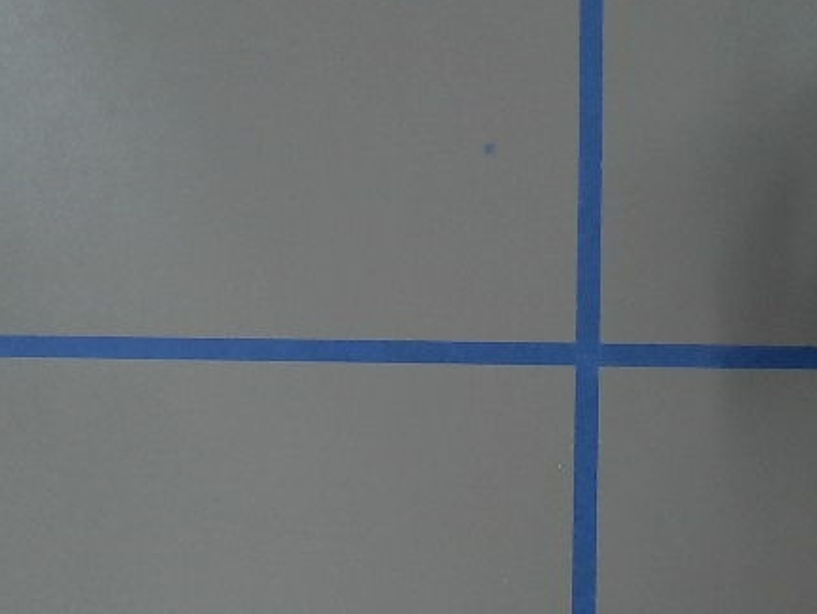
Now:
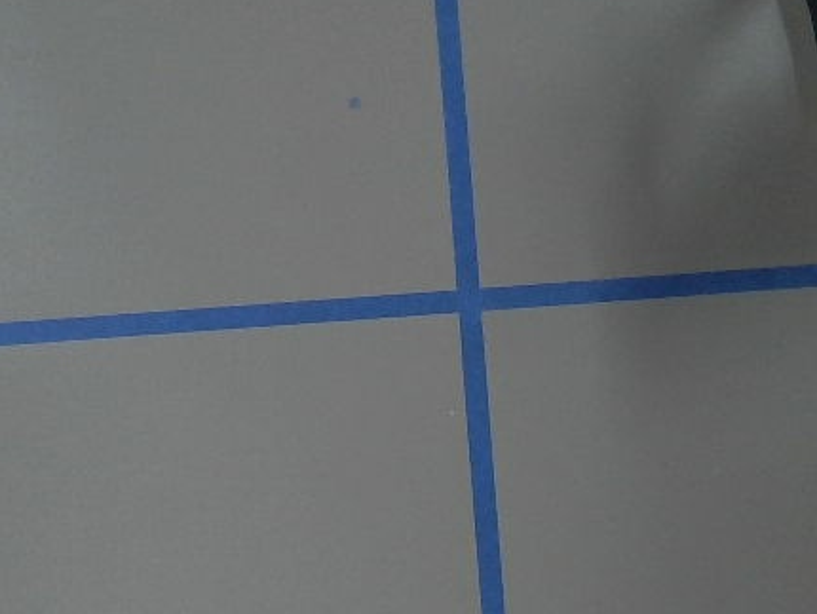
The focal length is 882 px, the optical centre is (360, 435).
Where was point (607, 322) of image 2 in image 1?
[727, 388]
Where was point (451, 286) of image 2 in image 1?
[570, 338]
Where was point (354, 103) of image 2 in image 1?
[489, 149]
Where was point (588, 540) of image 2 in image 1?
[687, 608]
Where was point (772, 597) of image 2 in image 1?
out of view
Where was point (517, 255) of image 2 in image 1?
[641, 313]
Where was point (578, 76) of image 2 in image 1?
[720, 138]
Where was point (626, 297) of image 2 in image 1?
[749, 365]
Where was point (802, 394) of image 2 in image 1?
out of view
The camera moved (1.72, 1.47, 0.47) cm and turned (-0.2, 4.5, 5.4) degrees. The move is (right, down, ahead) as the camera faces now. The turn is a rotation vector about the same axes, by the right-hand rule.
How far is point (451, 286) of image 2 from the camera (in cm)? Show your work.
Match in image 1: (570, 338)
Lens distortion: small
Corrected for the turn = (570, 338) rotated by (0.2, -4.5, -5.4) degrees = (488, 321)
Disparity in x = 488 - 451 = 37 px
Pixels from centre = 488 - 360 = 128 px
Depth = (focal length × move right - pixels from centre × move ahead) / disparity = (882 × 1.72 - 128 × 0.47) / 37 = (1517.04 - 60.16) / 37 = 1456.88 / 37 = 39.4 cm
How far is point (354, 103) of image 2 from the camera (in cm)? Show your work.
Match in image 1: (489, 149)
Lens distortion: small
Corrected for the turn = (489, 149) rotated by (0.2, -4.5, -5.4) degrees = (392, 140)
Disparity in x = 392 - 354 = 38 px
Pixels from centre = 392 - 360 = 32 px
Depth = (focal length × move right - pixels from centre × move ahead) / disparity = (882 × 1.72 - 32 × 0.47) / 38 = (1517.04 - 15.04) / 38 = 1502 / 38 = 39.5 cm
